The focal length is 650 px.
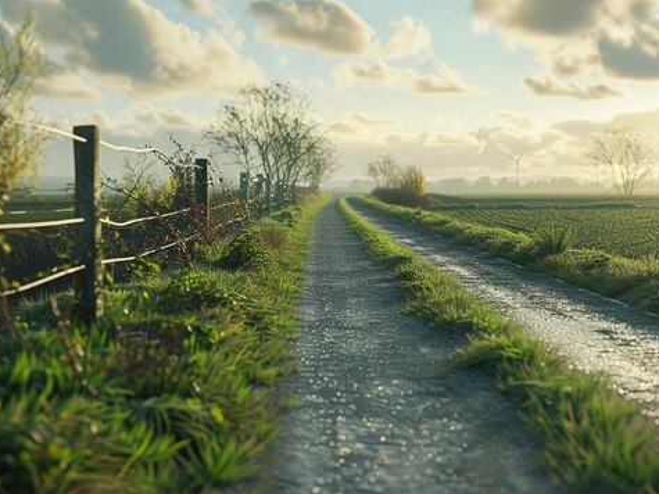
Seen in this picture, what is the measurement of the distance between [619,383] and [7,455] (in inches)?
185

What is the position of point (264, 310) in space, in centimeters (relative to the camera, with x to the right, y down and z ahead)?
(-78, 76, 789)

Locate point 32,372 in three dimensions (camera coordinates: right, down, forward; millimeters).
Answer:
(-1776, 752, 4004)

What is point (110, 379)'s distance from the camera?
4.24 metres

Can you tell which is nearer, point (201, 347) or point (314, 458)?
point (314, 458)

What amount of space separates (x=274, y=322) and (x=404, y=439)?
11.5 ft

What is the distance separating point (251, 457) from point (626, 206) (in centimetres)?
6974

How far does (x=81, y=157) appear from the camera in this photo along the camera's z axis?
6137 millimetres

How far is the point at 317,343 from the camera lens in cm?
698

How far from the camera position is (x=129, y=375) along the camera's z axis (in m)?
4.26

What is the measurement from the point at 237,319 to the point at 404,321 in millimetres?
2295

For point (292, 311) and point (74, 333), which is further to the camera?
point (292, 311)

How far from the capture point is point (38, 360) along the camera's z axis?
421 cm

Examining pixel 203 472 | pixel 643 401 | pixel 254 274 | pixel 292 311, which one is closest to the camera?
pixel 203 472

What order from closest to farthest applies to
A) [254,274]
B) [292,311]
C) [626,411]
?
[626,411] < [292,311] < [254,274]

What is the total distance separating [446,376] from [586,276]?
735 cm

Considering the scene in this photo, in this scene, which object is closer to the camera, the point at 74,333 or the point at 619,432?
the point at 619,432

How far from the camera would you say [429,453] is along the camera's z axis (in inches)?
156

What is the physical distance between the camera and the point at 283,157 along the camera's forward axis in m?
40.3

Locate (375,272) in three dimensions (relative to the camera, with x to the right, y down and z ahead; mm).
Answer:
(927, 518, 13139)

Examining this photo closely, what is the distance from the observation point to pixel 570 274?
1230 cm

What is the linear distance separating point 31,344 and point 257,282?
18.2ft

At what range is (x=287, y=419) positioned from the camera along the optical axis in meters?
4.57
